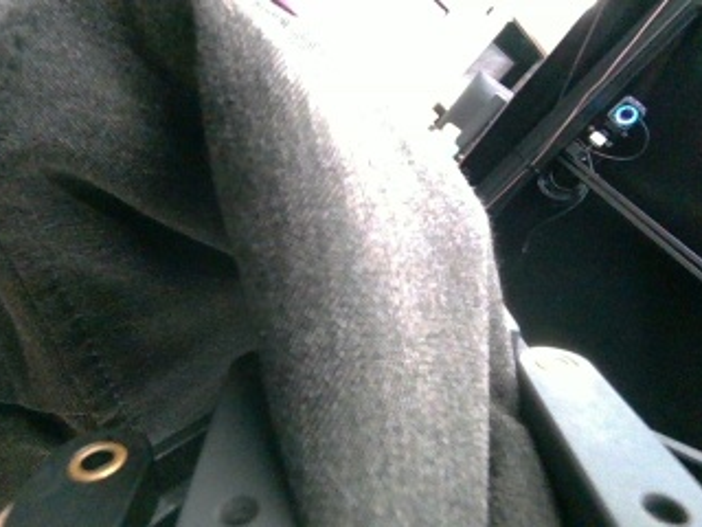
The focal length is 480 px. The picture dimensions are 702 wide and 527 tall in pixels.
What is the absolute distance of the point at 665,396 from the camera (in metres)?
1.284

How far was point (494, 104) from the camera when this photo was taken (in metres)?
2.354

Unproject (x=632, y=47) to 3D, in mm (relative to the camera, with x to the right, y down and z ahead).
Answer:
(751, -577, 1292)

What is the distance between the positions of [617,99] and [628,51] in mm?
150

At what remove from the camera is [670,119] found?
1362 mm

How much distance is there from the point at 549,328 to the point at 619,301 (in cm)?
22.0

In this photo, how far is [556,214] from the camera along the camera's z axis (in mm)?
1622

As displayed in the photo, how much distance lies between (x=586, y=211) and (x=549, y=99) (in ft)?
1.237

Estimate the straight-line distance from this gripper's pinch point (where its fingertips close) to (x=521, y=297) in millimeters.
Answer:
1638

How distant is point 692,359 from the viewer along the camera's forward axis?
4.143 ft

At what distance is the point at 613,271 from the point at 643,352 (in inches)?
9.79

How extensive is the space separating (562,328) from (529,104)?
0.695 metres

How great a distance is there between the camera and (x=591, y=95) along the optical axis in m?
1.369

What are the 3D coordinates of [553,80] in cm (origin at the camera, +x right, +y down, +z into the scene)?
(57.9, -52.4, 138.1)

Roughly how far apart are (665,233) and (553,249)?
1.068ft

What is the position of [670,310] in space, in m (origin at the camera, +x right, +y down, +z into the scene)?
(0.866, 0.129, 1.321)

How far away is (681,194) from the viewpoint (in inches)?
52.47

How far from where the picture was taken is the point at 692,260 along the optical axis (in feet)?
4.239

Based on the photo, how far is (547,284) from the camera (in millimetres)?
1589

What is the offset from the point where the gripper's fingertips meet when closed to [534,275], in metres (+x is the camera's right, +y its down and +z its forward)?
(0.612, 0.033, 1.517)
